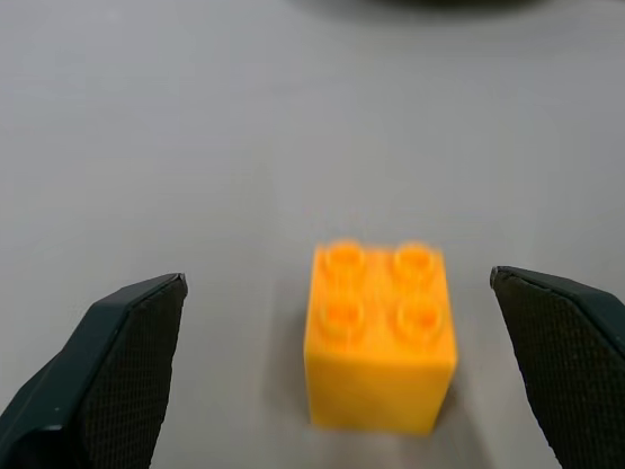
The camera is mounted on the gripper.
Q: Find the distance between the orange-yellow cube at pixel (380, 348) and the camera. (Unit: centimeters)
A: About 9.9 cm.
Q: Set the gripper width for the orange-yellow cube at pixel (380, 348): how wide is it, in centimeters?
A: About 3.4 cm.
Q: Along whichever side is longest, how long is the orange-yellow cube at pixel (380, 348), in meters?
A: About 0.049 m.
